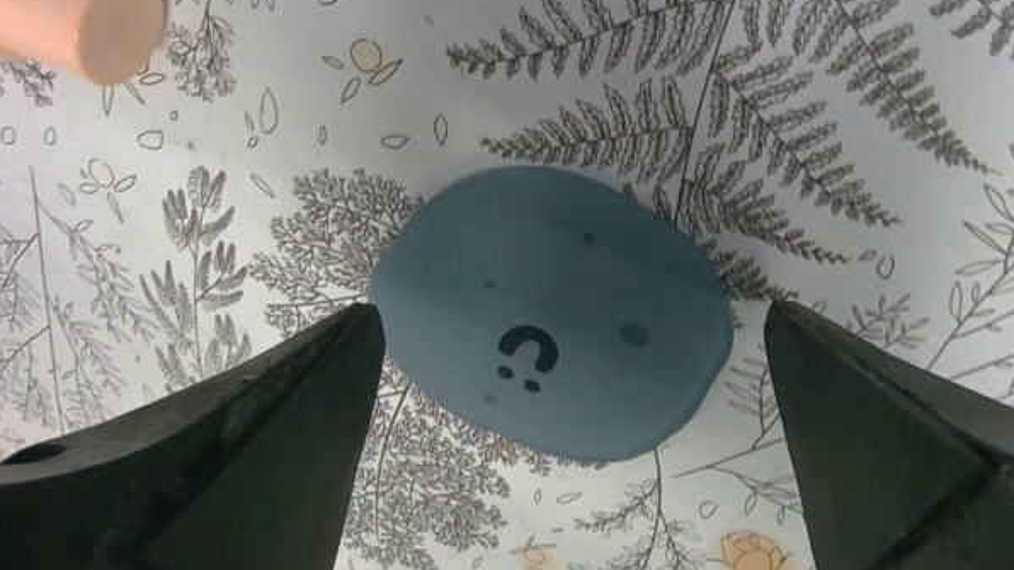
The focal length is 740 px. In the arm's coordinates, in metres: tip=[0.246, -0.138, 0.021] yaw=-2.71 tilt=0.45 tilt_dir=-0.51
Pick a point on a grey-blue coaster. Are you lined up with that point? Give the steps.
Grey-blue coaster: pixel (546, 295)
Going straight down, the gripper lands at: (595, 272)
Error right in the picture ≈ -0.011 m
Error up in the picture ≈ -0.008 m
Picture right, in the arm's axes = (cos(yaw), sin(yaw)) = (cos(-2.71), sin(-2.71)) = (-0.908, -0.418)
Picture up, in the arm's axes = (-sin(yaw), cos(yaw)) = (0.418, -0.908)
Move = error right × picture right + error up × picture up = -0.011 × (-0.908, -0.418) + (-0.008) × (0.418, -0.908) = (0.007, 0.012) m
Target = tip + move = (0.246, -0.138) + (0.007, 0.012) = (0.253, -0.126) m
Distance to move = √(0.007² + 0.012²) = 0.014 m
Lined up (within 0.02 m)? 0.014 < 0.02, so yes
